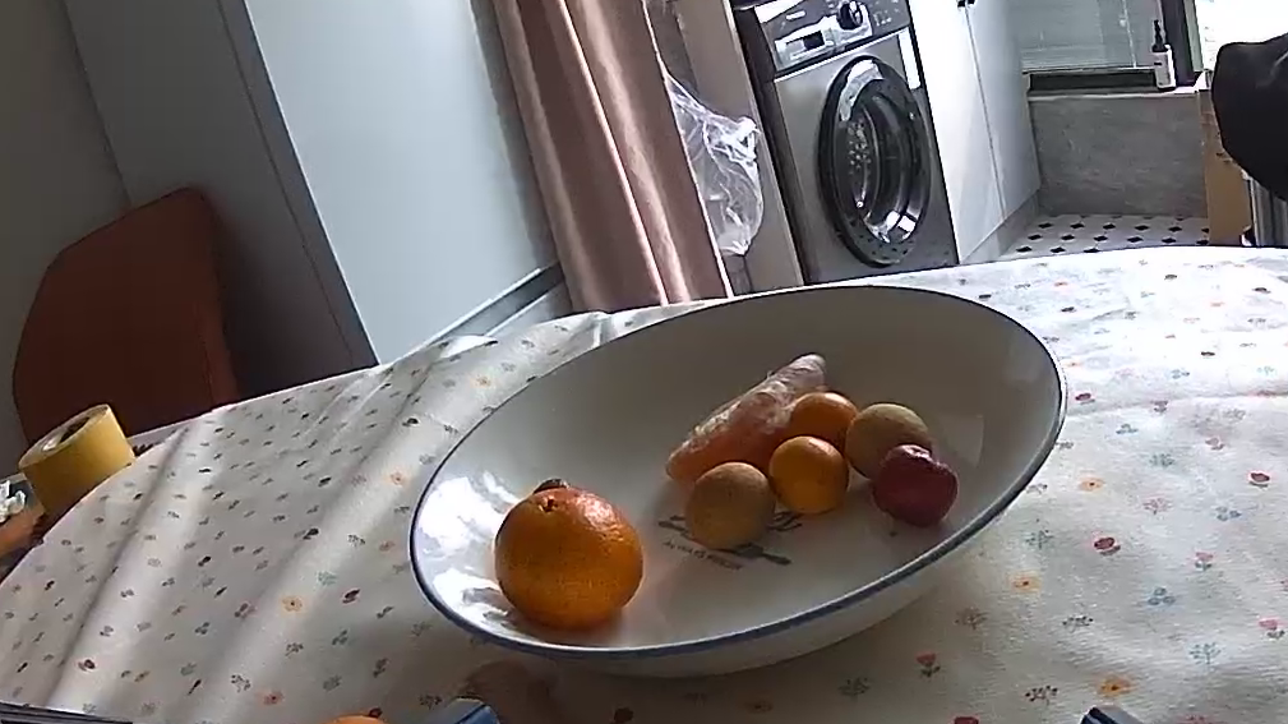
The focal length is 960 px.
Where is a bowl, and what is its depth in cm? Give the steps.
Position in the image: (1000, 359)
Endpoints: (411, 567), (1064, 404)
Span in pixels = √((1064 − 411)² + (567 − 404)²) = 673 px
Physical span ≈ 19.3 cm
Distance from the camera = focal length × physical span ÷ span in pixels = 960 × 19.3 ÷ 673 = 27.5 cm
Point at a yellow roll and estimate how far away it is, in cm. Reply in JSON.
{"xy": [74, 455], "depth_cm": 48.8}
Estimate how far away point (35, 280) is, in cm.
105.4
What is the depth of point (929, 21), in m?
2.008
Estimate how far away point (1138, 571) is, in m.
0.243
